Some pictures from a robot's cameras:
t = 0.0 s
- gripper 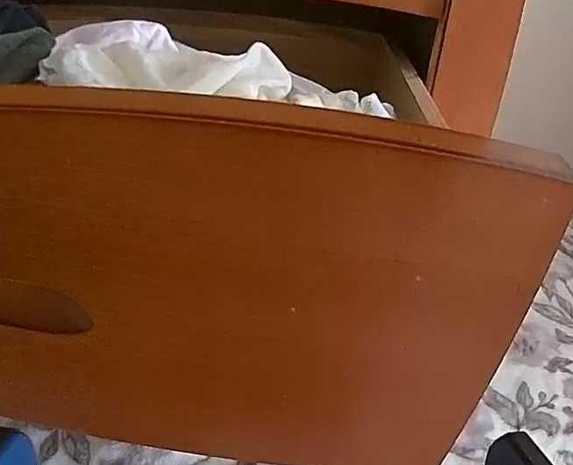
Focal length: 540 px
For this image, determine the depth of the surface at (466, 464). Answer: 355mm
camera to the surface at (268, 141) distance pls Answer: 135mm
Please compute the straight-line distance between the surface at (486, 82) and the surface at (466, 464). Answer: 266mm
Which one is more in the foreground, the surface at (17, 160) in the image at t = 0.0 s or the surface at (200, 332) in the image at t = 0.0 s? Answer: The surface at (17, 160) in the image at t = 0.0 s
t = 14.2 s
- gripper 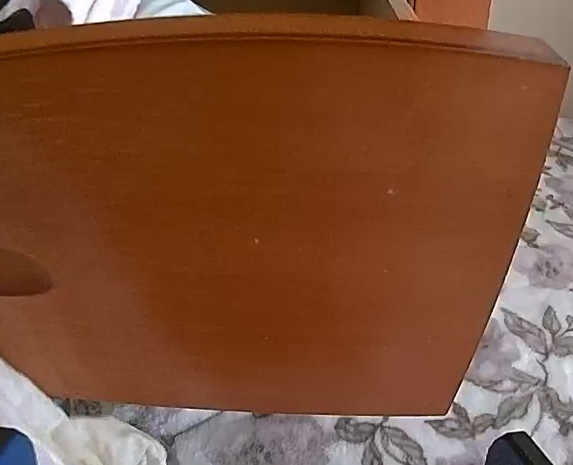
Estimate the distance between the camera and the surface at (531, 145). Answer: 127mm
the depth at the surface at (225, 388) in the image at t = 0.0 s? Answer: 187mm
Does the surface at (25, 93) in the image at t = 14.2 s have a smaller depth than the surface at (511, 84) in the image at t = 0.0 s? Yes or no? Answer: Yes
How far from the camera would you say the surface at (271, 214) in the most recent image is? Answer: 144mm
